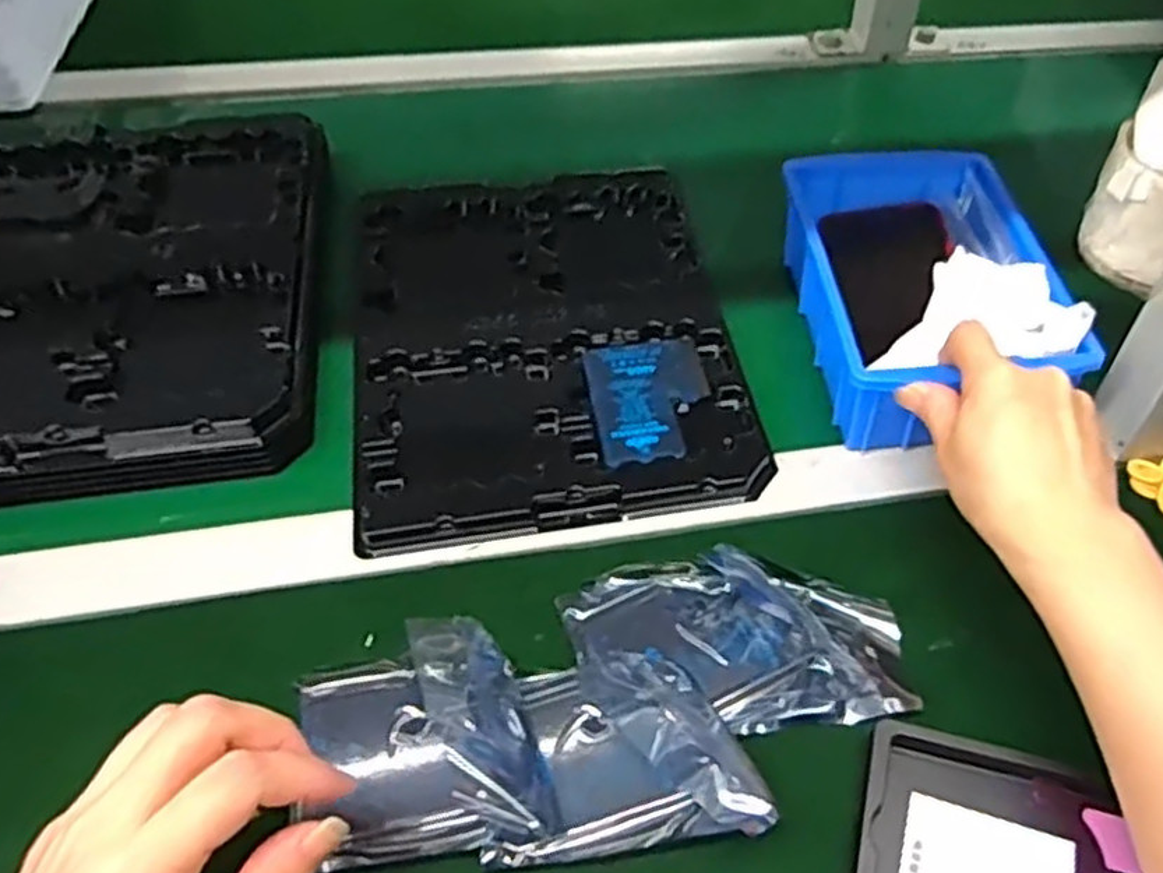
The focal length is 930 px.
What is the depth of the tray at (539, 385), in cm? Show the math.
Opposite edges: (351, 460), (774, 457)
True size ≈ 25.3 cm
Size in the image = √((774 − 351)² + (460 − 457)²) = 423 px
Distance = focal length × true size / size in the image = 930 × 25.3 / 423 = 55.6 cm
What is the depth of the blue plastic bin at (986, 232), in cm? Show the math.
Opposite edges: (808, 335), (1098, 335)
True size ≈ 17.4 cm
Size in the image = 1098 − 808 = 290 px
Distance = focal length × true size / size in the image = 930 × 17.4 / 290 = 55.8 cm
